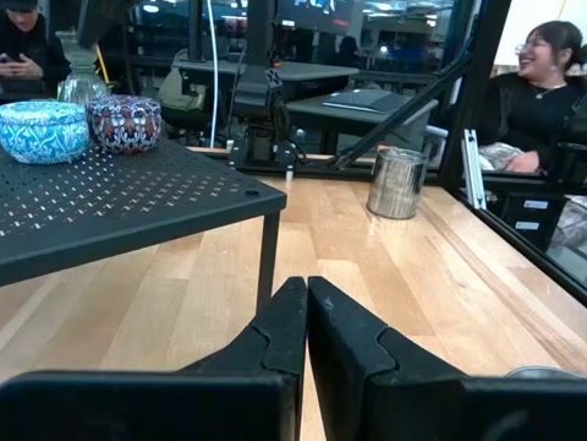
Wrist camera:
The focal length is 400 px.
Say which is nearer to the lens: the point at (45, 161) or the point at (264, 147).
The point at (45, 161)
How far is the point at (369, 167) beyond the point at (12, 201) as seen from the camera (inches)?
Approximately 22.4 inches
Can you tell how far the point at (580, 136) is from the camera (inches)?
Approximately 29.9 inches
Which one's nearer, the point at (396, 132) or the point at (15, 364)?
The point at (15, 364)
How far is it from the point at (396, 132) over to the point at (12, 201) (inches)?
Approximately 27.6 inches
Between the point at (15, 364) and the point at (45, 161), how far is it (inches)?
Approximately 6.1 inches
